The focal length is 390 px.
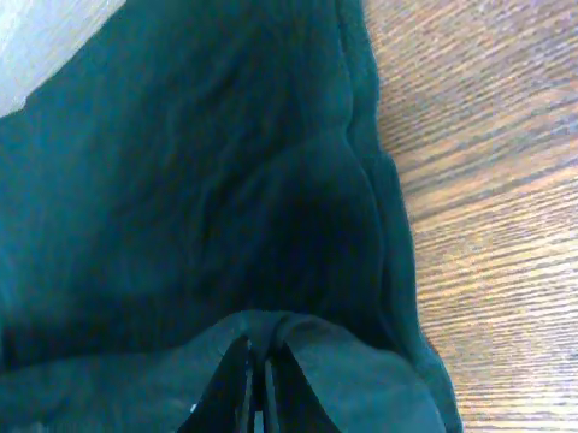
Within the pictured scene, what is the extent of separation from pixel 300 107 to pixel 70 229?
8.28 inches

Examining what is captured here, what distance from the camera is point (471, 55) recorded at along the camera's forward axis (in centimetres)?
13.9

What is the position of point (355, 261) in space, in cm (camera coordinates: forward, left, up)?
(16.1, -2.7, -1.8)

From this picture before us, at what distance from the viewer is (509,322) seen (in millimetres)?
137

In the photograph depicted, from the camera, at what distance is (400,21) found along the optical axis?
0.496ft

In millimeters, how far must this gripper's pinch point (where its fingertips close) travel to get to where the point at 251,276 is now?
100

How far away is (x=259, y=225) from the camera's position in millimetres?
189

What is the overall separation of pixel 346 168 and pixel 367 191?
13mm

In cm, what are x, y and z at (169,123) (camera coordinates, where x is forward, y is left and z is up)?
(22.0, 6.9, 5.4)

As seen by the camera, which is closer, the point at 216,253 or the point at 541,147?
the point at 541,147

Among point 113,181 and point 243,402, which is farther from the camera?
point 113,181

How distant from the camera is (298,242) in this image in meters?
0.178

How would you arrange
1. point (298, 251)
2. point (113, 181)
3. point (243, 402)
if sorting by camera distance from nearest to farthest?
point (243, 402)
point (298, 251)
point (113, 181)

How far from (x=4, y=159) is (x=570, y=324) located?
401 millimetres

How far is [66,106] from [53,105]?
0.019 meters

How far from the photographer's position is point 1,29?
1.127 ft

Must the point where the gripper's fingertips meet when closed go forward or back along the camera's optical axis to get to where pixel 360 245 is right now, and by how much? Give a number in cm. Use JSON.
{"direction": "forward", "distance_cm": 6.7}

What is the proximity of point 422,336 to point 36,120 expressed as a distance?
1.038 ft

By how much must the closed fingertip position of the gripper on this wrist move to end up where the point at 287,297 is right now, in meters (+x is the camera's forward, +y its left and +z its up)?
(0.089, -0.007, -0.003)

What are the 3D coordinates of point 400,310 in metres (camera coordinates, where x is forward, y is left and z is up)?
(0.153, -0.042, -0.036)

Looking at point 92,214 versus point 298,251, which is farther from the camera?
point 92,214

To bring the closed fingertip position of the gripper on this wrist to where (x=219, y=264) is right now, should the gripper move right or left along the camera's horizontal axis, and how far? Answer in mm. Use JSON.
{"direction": "left", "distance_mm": 29}

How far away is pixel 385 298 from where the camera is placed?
0.155 metres

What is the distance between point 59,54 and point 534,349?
34.4 centimetres

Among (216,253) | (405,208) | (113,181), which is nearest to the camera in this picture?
(405,208)

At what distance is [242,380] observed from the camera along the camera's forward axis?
7.0cm

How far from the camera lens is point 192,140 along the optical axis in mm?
211
